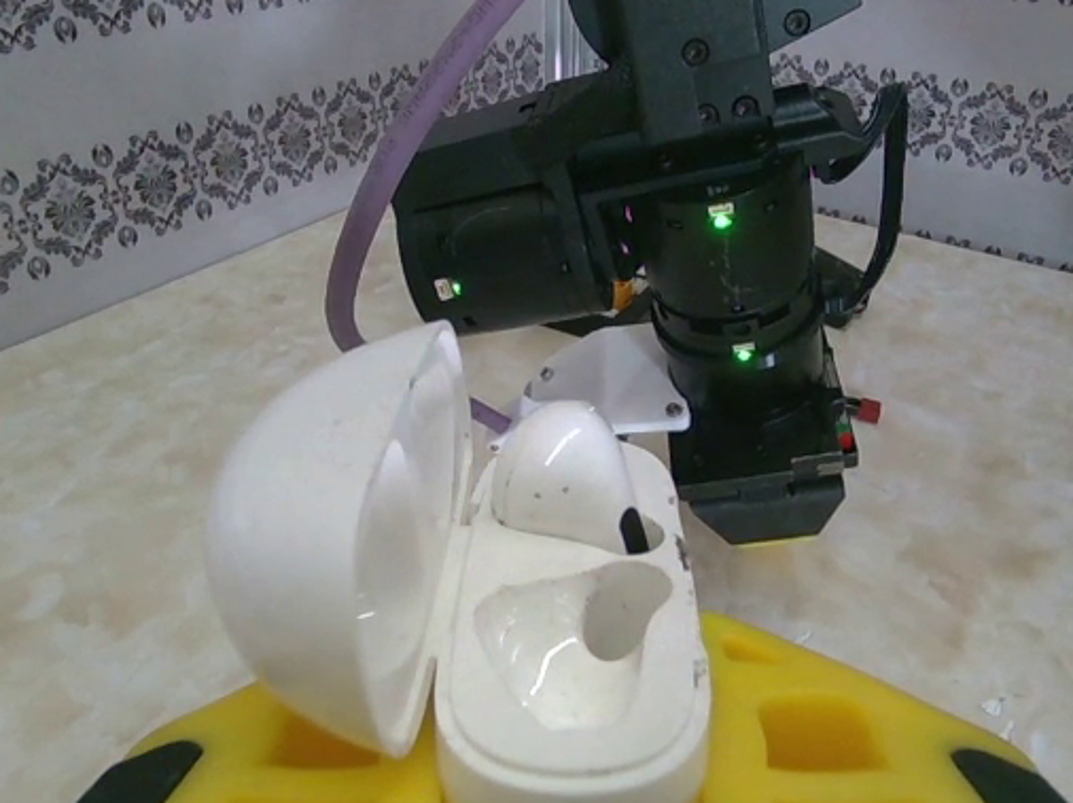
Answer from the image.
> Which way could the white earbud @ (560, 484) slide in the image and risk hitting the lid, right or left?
left
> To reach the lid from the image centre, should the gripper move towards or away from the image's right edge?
away from
